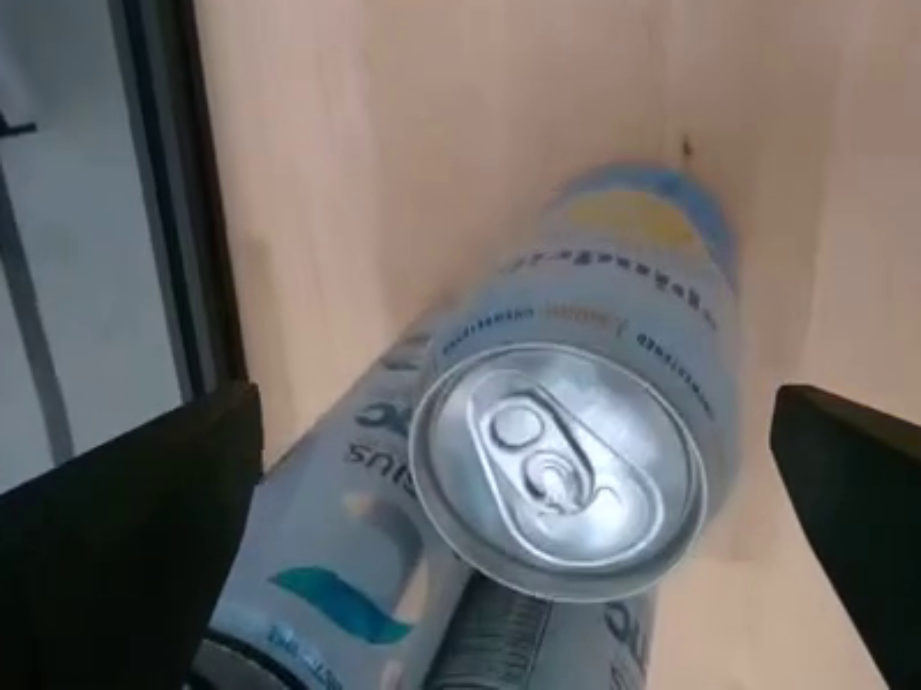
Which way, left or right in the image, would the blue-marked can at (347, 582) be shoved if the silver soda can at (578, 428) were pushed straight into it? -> left
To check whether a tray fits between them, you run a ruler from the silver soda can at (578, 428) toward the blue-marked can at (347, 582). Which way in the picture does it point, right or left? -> left
